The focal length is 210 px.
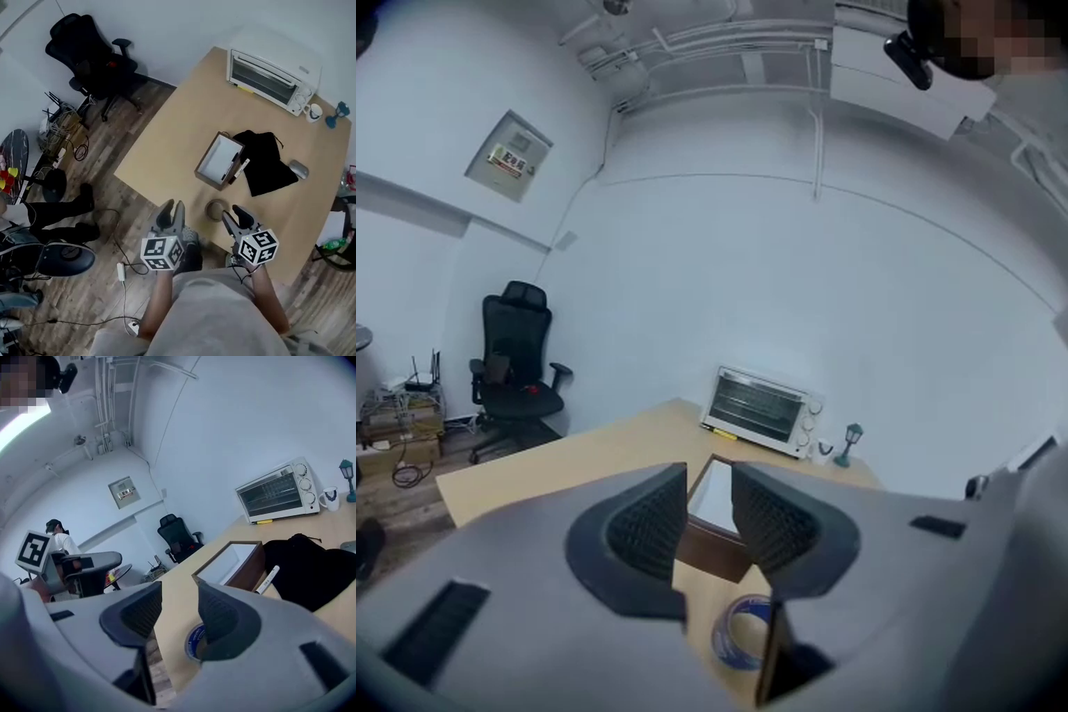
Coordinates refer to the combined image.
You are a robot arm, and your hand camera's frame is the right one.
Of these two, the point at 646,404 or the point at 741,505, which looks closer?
the point at 741,505

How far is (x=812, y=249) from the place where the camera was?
0.932m

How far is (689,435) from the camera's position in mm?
701

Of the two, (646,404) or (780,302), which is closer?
(780,302)

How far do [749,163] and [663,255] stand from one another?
81.3cm

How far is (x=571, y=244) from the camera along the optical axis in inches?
54.60

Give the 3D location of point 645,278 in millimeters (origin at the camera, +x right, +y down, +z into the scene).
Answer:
(-393, -463, 1174)

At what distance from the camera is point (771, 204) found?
3.259 ft

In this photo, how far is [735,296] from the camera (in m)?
1.028

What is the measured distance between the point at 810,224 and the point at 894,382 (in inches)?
35.01

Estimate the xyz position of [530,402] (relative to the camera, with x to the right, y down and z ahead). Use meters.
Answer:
(-1.145, 0.297, 1.055)

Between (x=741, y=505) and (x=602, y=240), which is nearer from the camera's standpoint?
(x=741, y=505)

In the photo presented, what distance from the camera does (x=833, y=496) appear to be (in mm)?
64

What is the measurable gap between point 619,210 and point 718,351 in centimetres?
127.9

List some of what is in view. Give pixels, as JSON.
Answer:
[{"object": "tape", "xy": [734, 635]}]

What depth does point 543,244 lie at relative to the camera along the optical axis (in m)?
1.244

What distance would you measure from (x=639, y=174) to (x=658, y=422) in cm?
175.3

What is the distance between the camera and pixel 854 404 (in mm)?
864
